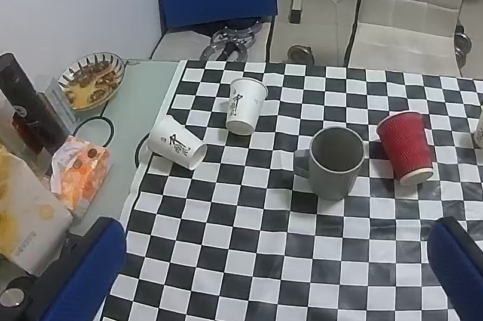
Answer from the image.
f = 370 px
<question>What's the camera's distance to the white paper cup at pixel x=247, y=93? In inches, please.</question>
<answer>26.7 inches</answer>
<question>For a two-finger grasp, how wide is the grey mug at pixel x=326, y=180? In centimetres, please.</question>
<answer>10.9 centimetres</answer>
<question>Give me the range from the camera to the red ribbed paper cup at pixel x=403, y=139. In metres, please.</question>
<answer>0.591 metres</answer>
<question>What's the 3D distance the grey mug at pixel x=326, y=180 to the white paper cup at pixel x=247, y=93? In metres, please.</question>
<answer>0.230 metres</answer>
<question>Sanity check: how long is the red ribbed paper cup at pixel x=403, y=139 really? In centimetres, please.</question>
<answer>12.3 centimetres</answer>
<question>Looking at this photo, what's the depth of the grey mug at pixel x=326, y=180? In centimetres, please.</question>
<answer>54.7 centimetres</answer>
